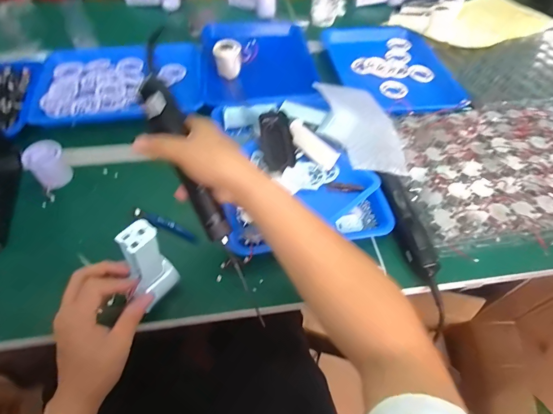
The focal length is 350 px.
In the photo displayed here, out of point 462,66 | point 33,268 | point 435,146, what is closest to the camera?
point 33,268

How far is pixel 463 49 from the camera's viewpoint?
87.5 cm

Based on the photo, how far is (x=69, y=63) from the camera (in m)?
0.774

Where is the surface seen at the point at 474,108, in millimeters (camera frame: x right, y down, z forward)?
(395, -197, 693)

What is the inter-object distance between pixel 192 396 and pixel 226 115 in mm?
551

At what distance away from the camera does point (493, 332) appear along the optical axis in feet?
3.411

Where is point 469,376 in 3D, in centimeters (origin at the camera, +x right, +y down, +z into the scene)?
(56.7, 50.0, 102.3)

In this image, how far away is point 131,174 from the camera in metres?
0.597

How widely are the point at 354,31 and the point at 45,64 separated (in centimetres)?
74.3

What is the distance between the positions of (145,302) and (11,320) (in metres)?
0.275

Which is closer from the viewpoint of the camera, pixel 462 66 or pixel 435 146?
pixel 435 146

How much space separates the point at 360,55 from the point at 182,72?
42.2 cm

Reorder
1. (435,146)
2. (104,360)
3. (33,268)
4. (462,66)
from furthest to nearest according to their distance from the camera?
1. (462,66)
2. (435,146)
3. (33,268)
4. (104,360)

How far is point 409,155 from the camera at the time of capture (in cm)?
60.2

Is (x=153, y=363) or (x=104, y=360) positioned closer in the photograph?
(x=104, y=360)

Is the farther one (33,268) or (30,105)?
(30,105)

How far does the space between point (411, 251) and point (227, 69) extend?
54.4 centimetres

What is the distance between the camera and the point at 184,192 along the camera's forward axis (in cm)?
41.8

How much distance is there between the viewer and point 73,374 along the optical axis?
0.369 m

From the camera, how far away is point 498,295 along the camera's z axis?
1.049m

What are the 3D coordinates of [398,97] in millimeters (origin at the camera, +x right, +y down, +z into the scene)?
(263, -235, 749)

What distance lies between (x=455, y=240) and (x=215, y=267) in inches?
14.15

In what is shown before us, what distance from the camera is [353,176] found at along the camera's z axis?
1.887 ft
